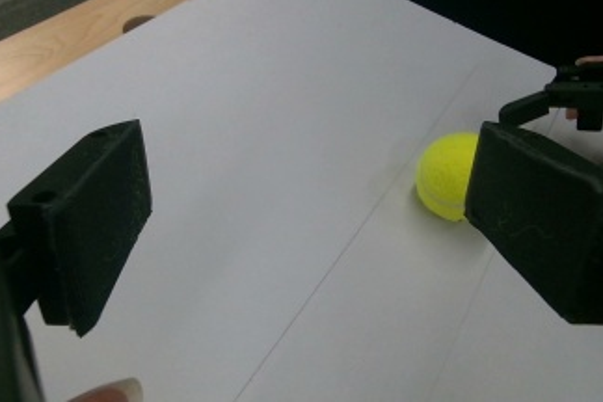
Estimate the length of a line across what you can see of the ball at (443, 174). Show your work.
True size: about 6.0 cm
Edges: (437, 215), (450, 134)
Apparent size = sqrt((450 - 437)^2 + (215 - 134)^2) = 82 px
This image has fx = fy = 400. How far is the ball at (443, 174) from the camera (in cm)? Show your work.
Distance = focal length * true size / apparent size = 400 * 6.0 / 82 = 29.3 cm
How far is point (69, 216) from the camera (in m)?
0.07
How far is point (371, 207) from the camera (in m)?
0.32
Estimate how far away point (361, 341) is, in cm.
25.7
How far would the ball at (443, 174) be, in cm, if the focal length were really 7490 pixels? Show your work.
Distance = focal length * true size / apparent size = 7490 * 6.0 / 82 = 548.0 cm
